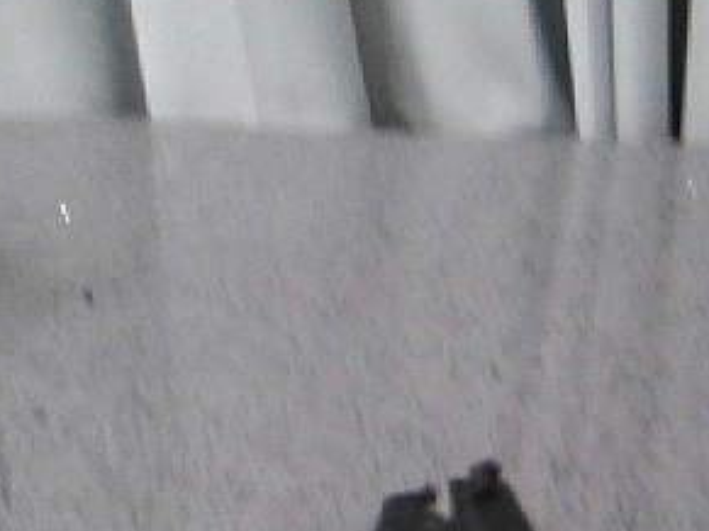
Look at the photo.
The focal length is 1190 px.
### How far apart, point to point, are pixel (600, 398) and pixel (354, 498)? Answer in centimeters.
Around 9.4 cm.

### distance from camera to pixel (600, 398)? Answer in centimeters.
Maybe 38.8 cm.

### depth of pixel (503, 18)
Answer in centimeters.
That's 65.5 cm.

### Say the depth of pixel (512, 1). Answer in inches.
About 25.5 in from the camera.

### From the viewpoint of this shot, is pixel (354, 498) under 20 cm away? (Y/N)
N.

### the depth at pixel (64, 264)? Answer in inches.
Depth: 20.2 in.

